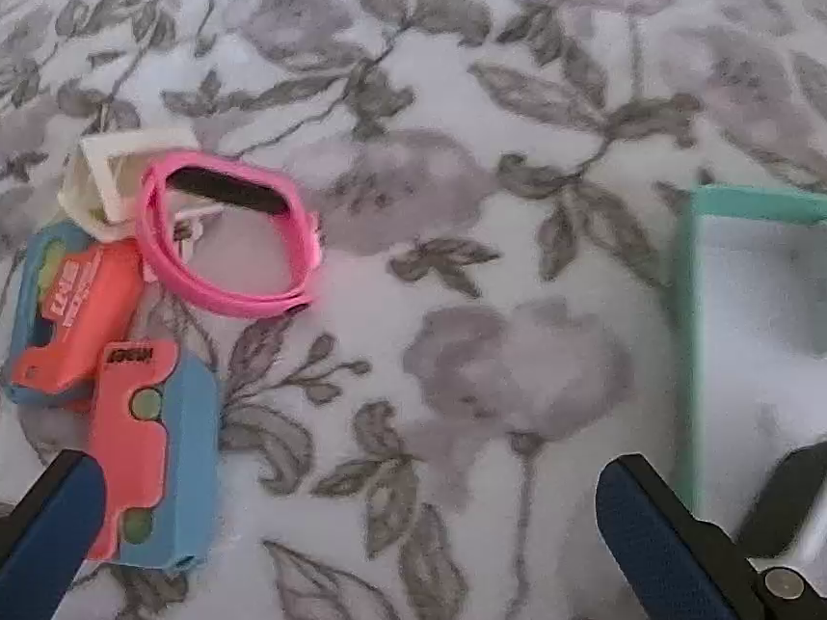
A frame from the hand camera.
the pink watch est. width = 5.9 centimeters
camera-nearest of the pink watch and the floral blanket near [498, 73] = The pink watch
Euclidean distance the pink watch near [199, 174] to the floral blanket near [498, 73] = 12.6 centimeters
